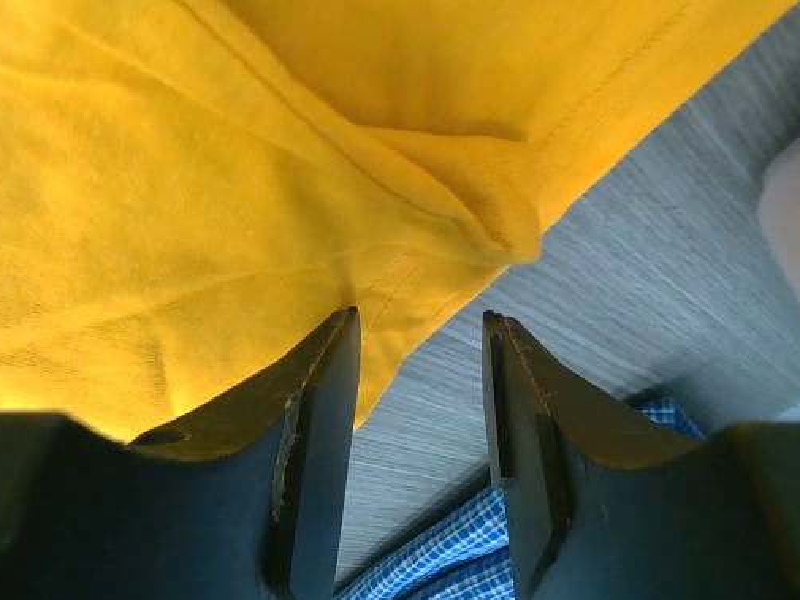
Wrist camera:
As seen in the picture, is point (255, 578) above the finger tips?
no
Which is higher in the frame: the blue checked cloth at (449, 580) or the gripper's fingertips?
the gripper's fingertips
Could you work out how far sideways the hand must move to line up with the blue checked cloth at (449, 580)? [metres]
0.009 m to the right
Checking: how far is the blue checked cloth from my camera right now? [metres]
0.255 m
